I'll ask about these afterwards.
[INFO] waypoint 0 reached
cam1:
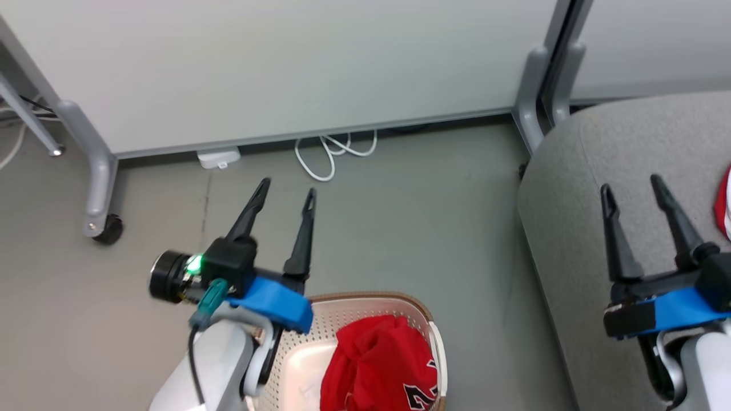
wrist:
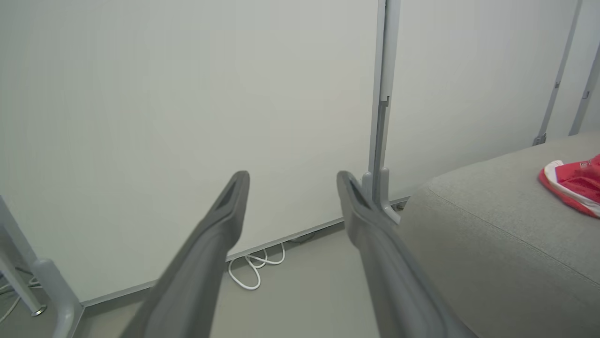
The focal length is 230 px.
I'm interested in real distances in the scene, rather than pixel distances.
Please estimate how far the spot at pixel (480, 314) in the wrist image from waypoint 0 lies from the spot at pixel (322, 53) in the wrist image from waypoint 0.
Roughly 27.0 inches

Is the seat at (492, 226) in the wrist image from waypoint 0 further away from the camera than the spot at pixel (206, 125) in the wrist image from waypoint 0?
No

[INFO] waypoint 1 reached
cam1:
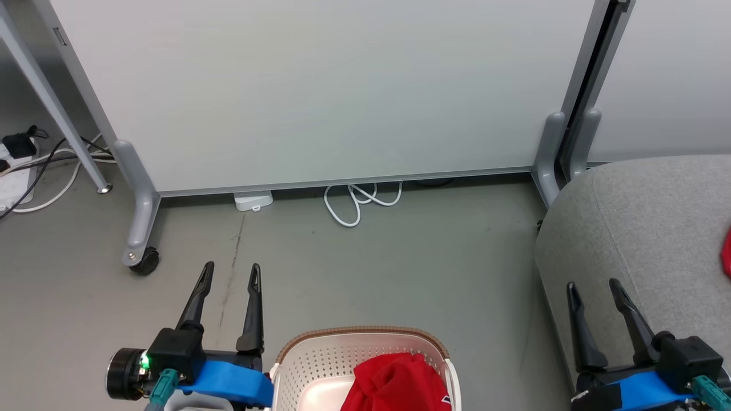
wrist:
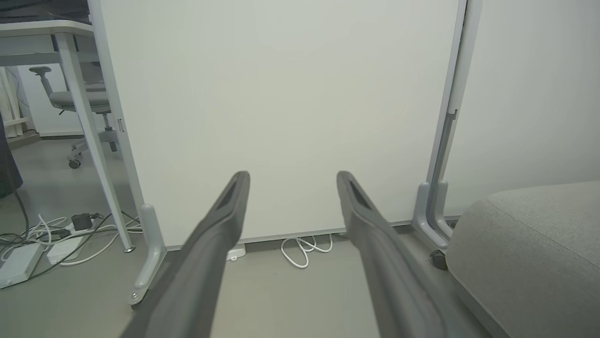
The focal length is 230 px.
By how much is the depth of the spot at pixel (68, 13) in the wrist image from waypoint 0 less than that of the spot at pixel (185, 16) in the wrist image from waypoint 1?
6.3 inches

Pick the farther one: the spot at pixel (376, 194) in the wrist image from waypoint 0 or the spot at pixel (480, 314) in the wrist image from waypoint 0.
The spot at pixel (376, 194) in the wrist image from waypoint 0

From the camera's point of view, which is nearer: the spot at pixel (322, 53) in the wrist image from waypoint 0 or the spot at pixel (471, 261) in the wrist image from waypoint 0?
The spot at pixel (471, 261) in the wrist image from waypoint 0

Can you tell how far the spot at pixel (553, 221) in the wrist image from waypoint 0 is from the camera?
Roughly 14.2 inches

